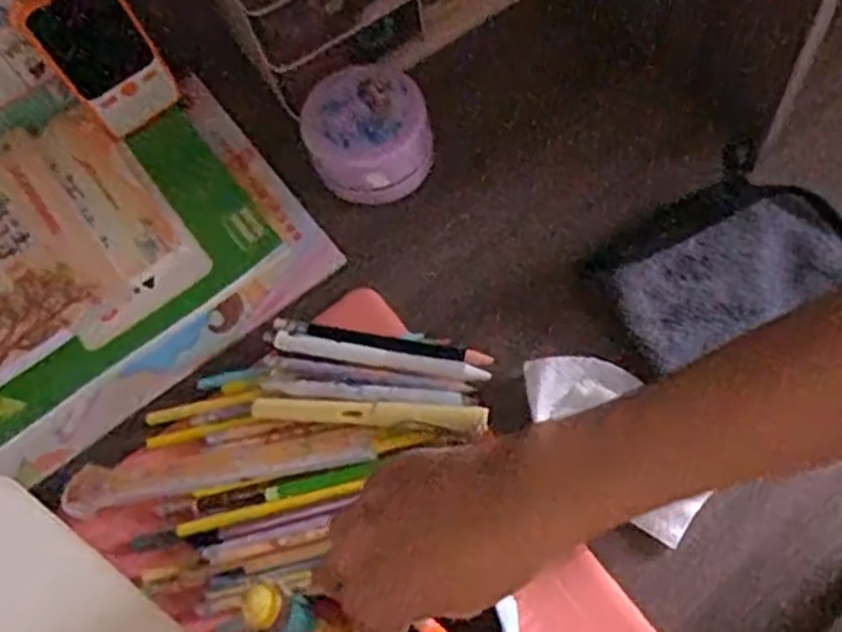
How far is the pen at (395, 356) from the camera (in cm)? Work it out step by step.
Edge pixels: (271, 338), (489, 372)
Real size across the view ≈ 13.4 cm
Apparent size = √((489 − 271)² + (372 − 338)²) = 221 px
Focal length ≈ 820 px
Depth = focal length × real size / apparent size = 820 × 13.4 / 221 = 49.7 cm
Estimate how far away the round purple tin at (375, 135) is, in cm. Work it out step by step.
Edge pixels: (366, 64), (366, 206)
Real size across the view ≈ 9.6 cm
Apparent size = 206 − 64 = 142 px
Depth = focal length × real size / apparent size = 820 × 9.6 / 142 = 55.4 cm
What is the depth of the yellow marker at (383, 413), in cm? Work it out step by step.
Edge pixels: (251, 407), (486, 422)
Real size across the view ≈ 13.8 cm
Apparent size = √((486 − 251)² + (422 − 407)²) = 235 px
Depth = focal length × real size / apparent size = 820 × 13.8 / 235 = 48.2 cm
